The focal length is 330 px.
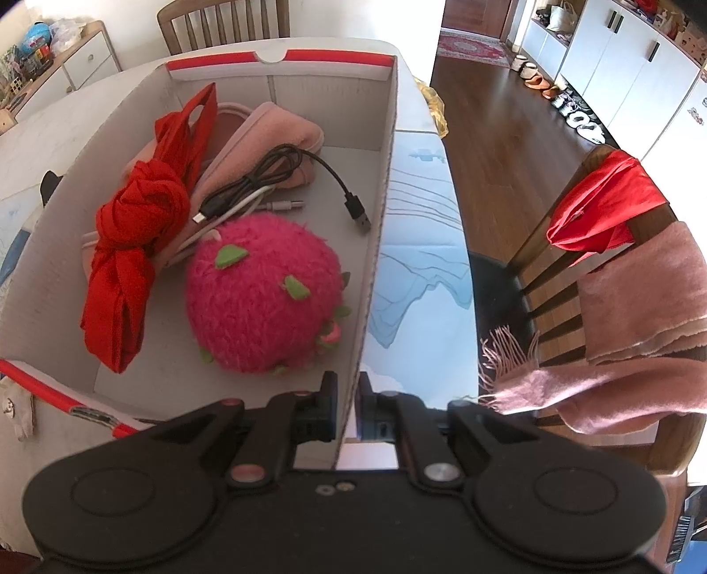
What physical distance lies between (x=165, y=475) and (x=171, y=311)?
181mm

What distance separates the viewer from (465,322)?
0.20 meters

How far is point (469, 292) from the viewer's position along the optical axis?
0.672 feet

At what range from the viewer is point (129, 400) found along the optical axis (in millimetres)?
174

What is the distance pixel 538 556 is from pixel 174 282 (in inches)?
9.60

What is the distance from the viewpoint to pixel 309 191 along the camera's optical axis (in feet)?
0.80

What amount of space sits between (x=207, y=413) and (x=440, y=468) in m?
0.06

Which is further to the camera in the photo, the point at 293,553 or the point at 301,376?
the point at 301,376

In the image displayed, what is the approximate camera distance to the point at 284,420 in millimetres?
75

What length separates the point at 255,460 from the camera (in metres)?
0.06

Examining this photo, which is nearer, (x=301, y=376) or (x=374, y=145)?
(x=301, y=376)

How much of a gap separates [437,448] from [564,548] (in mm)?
37

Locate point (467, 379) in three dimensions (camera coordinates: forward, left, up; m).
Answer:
(0.183, -0.064, -0.044)

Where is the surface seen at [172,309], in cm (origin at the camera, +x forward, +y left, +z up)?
(20.1, 13.0, -0.3)

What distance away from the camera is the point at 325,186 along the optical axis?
24.5 cm

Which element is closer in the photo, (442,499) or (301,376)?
(442,499)

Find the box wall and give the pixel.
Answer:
(370,254)

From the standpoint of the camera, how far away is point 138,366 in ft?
0.60
